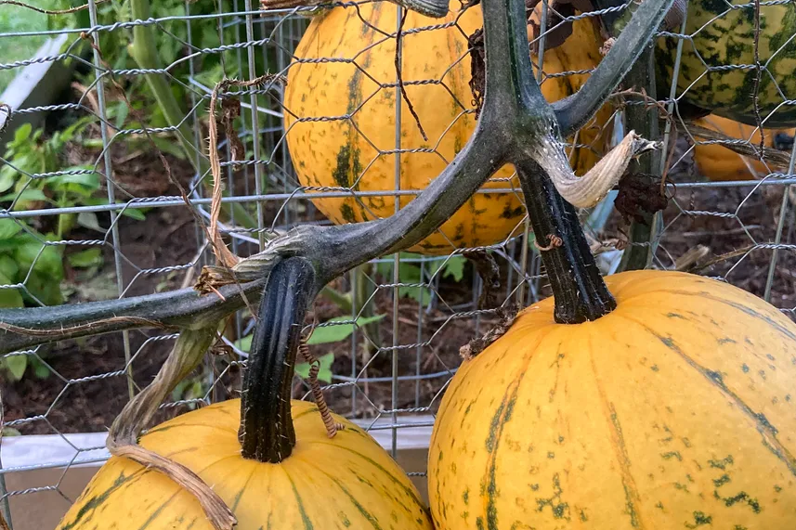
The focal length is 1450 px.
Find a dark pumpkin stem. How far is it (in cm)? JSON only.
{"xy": [275, 362], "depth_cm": 64.3}
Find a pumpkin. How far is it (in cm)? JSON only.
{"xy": [642, 470], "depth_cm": 64.5}
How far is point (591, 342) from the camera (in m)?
0.676
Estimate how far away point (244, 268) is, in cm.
64.7
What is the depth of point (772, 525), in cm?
65.5
